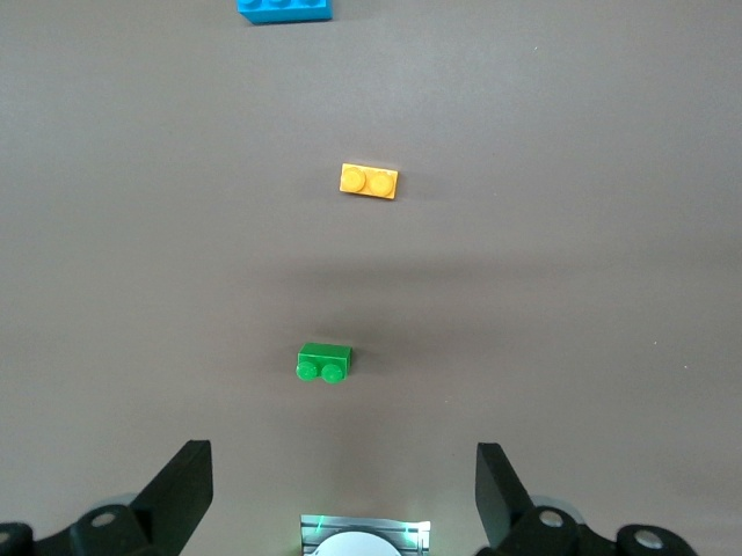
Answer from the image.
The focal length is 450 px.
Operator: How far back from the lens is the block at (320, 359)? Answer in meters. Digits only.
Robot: 0.564
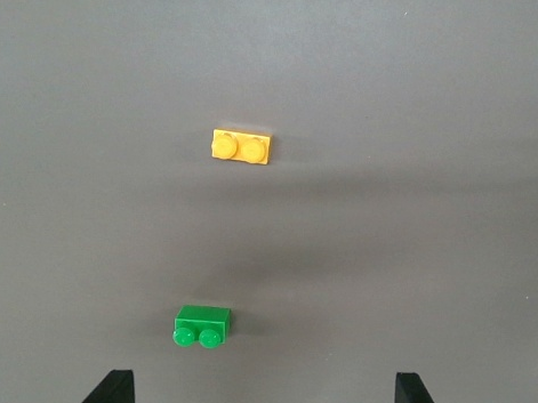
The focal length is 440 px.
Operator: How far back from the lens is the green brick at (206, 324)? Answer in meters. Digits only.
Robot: 0.549
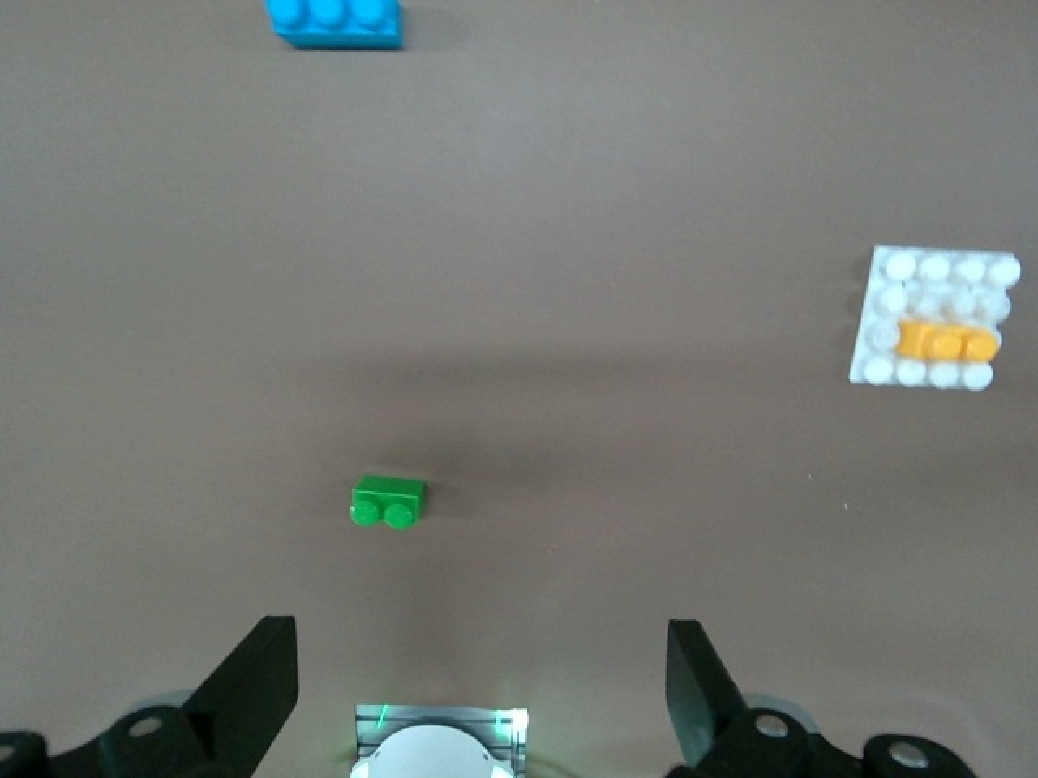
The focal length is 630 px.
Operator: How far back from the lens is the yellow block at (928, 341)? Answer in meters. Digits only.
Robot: 0.572
